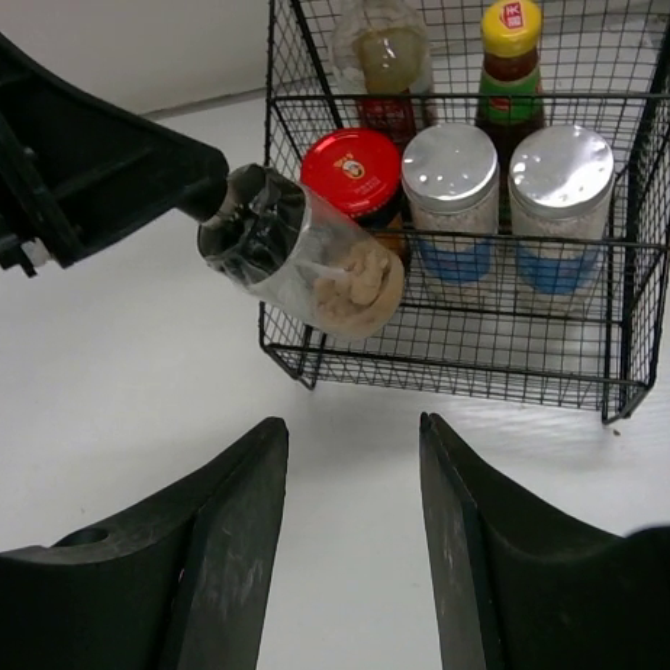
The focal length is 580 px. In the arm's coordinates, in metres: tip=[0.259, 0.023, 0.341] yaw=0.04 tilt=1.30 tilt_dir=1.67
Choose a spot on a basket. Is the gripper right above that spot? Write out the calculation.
Basket: pixel (485, 348)
Spot straight below the gripper: (457, 543)
Error right in the picture ≈ 0.035 m
Error up in the picture ≈ 0.155 m
Picture right, in the arm's axes = (cos(yaw), sin(yaw)) = (cos(0.04), sin(0.04)) = (0.999, 0.040)
Picture up, in the arm's axes = (-sin(yaw), cos(yaw)) = (-0.040, 0.999)
Move = error right * picture right + error up * picture up = 0.035 * (0.999, 0.040) + 0.155 * (-0.040, 0.999) = (0.029, 0.156) m
Goal = tip + move = (0.259, 0.023) + (0.029, 0.156) = (0.288, 0.179) m
Distance to move = sqrt(0.029^2 + 0.156^2) = 0.159 m
Lined up (within 0.02 m)? 0.159 >= 0.02, so no
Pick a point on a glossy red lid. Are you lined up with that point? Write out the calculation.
Glossy red lid: pixel (351, 160)
Spot straight below the gripper: (457, 543)
Error right in the picture ≈ -0.036 m
Error up in the picture ≈ 0.219 m
Picture right, in the arm's axes = (cos(yaw), sin(yaw)) = (cos(0.04), sin(0.04)) = (0.999, 0.040)
Picture up, in the arm's axes = (-sin(yaw), cos(yaw)) = (-0.040, 0.999)
Move = error right * picture right + error up * picture up = -0.036 * (0.999, 0.040) + 0.219 * (-0.040, 0.999) = (-0.045, 0.217) m
Goal = tip + move = (0.259, 0.023) + (-0.045, 0.217) = (0.214, 0.240) m
Distance to move = sqrt((-0.045)^2 + 0.217^2) = 0.222 m
Lined up (within 0.02 m)? 0.222 >= 0.02, so no
